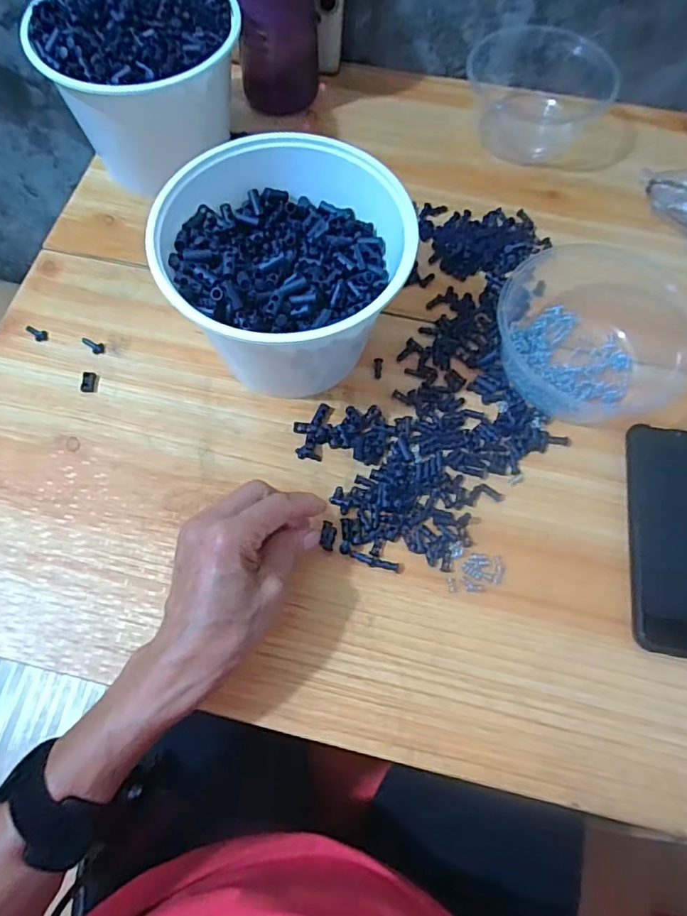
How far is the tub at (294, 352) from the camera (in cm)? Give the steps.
Edge pixels: (145, 253), (418, 253)
Actual span ≈ 19.9 cm
Span in pixels = 418 - 145 = 273 px
Focal length ≈ 530 px
Depth = focal length · actual span / span in pixels = 530 · 19.9 / 273 = 38.6 cm
